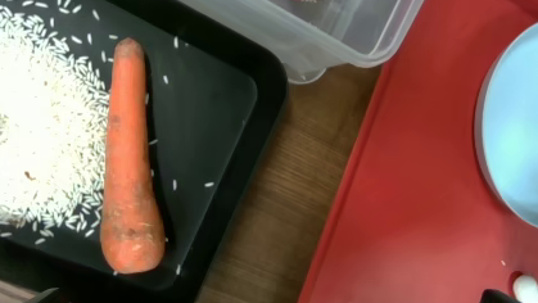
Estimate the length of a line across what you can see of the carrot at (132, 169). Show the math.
True size ≈ 14.5 cm
Edge pixels: (132, 40), (132, 272)
Size in the image = 272 - 40 = 232 px
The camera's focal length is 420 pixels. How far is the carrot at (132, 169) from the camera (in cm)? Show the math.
Depth = focal length × true size / size in the image = 420 × 14.5 / 232 = 26.2 cm
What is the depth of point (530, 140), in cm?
36.9
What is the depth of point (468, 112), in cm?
35.2
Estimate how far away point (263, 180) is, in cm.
30.8
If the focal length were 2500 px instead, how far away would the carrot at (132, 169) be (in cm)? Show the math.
Depth = focal length × true size / size in the image = 2500 × 14.5 / 232 = 156.2 cm
